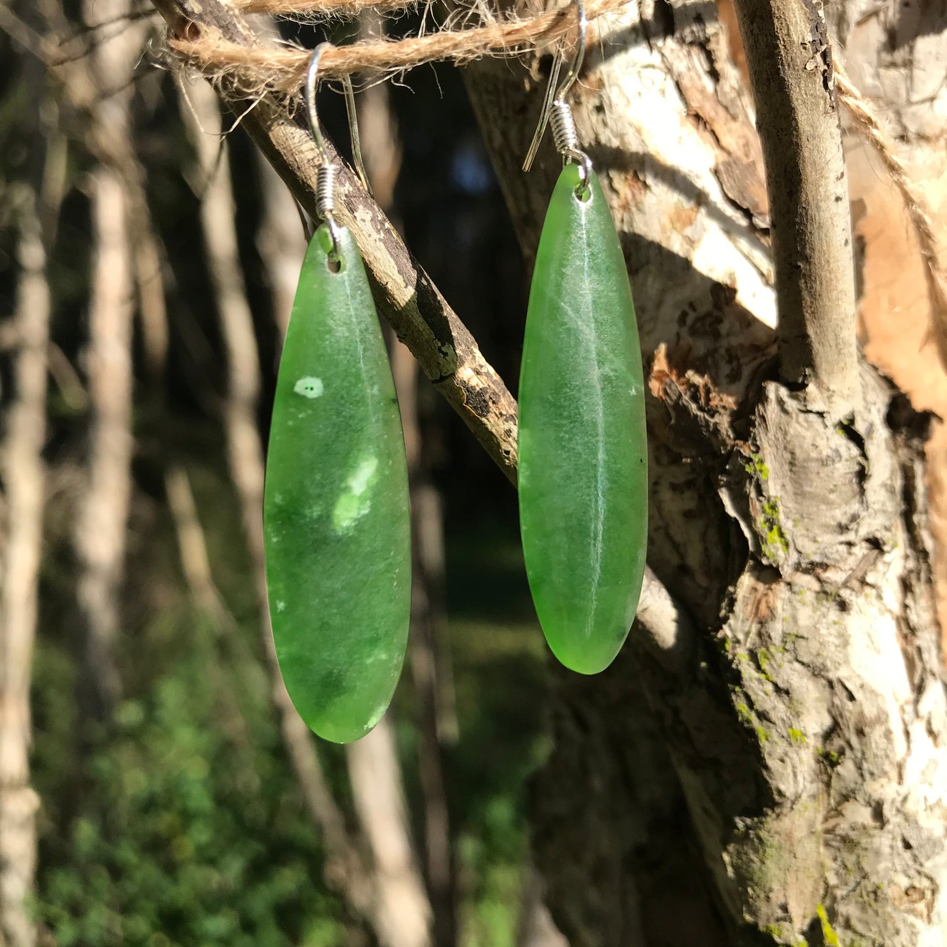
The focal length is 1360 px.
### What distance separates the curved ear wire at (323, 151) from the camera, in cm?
11.8 cm

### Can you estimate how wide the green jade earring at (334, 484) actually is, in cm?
1.2 cm

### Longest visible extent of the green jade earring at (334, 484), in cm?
6.3 cm

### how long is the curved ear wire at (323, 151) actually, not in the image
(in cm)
1.9 cm

